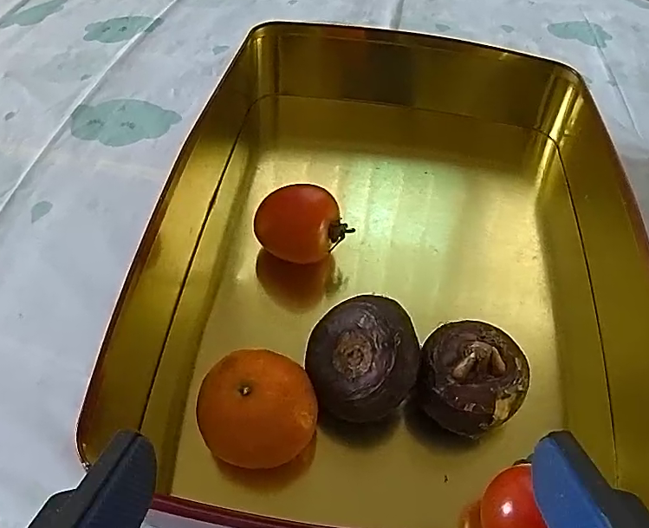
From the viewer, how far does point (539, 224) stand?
0.237 meters

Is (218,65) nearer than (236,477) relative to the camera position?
No

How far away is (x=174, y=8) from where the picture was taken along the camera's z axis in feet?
1.213

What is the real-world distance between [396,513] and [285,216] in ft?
0.373

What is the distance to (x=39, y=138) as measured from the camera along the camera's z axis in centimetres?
27.0

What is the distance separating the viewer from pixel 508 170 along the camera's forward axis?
0.259 meters

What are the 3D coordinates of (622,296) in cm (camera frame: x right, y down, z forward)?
(11.4, 1.1, 18.2)

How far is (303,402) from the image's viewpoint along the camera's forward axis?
0.155 metres

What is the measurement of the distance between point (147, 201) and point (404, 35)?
0.490 feet

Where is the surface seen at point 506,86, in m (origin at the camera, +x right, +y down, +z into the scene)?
(0.095, -0.095, 0.261)

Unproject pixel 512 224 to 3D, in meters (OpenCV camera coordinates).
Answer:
(0.087, -0.019, 0.236)

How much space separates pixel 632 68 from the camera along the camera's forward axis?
1.156ft

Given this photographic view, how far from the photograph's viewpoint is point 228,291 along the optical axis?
0.207 meters

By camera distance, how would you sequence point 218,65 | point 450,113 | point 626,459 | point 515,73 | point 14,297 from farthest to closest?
point 218,65, point 450,113, point 515,73, point 14,297, point 626,459

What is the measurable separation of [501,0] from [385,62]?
222 millimetres

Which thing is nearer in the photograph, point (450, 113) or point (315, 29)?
point (315, 29)

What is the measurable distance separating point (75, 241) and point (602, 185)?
235mm

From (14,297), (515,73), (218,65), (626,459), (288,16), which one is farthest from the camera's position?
(288,16)

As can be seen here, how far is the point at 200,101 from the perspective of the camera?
28.8cm

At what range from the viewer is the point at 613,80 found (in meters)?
0.335

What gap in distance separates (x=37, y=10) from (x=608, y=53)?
48.3cm

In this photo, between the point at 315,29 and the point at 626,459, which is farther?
the point at 315,29

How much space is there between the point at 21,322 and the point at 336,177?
155mm
